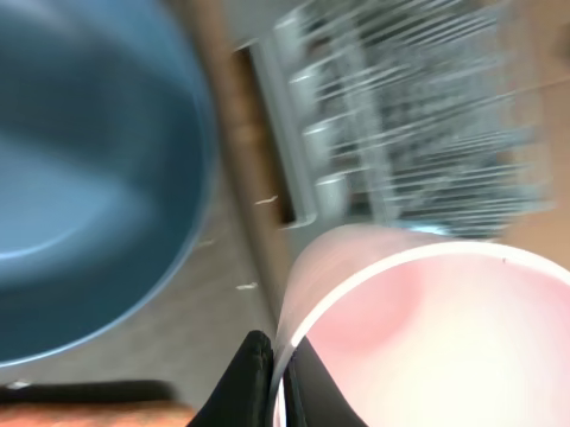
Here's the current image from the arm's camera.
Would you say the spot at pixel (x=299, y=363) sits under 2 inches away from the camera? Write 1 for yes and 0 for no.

0

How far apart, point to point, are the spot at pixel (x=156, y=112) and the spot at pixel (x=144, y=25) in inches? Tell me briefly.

Roughly 1.9 inches in a straight line.

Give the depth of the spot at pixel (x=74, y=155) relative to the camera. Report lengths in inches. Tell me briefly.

8.4 inches from the camera.

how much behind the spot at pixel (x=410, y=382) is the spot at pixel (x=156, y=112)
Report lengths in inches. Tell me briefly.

Something like 3.7 inches.

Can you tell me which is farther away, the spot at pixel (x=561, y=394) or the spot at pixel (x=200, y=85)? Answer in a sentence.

It would be the spot at pixel (x=200, y=85).

